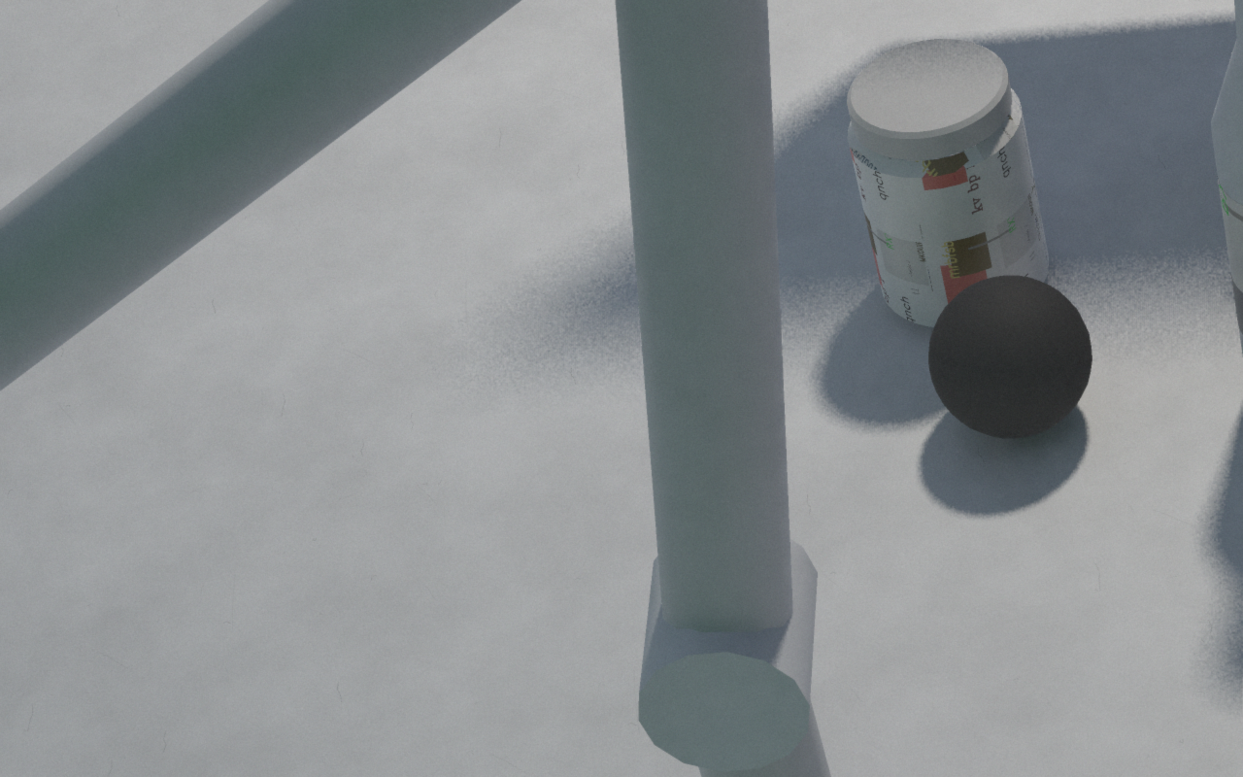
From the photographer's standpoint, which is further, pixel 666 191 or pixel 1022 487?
pixel 1022 487

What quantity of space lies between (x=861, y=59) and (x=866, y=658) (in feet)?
1.311

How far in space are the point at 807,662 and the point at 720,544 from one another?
6.5cm

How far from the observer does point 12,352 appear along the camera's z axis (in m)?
1.021

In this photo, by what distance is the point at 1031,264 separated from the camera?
1.473m

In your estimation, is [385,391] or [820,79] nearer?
[385,391]

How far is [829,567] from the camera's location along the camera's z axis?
139.3 cm

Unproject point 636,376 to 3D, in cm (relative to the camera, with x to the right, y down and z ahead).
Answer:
(0.7, -0.5, 151.0)

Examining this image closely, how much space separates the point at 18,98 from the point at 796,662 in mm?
806

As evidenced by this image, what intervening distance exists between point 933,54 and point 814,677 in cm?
28.0

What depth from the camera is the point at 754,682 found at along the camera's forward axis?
110.8 cm

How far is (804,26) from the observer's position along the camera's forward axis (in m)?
1.681

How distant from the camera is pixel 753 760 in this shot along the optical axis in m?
1.132

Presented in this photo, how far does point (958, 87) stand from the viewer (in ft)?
4.700

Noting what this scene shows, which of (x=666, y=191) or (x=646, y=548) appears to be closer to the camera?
(x=666, y=191)

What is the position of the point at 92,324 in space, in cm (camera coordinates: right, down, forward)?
(-24.9, -3.0, 162.7)

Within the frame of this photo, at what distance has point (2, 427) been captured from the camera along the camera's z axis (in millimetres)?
1582

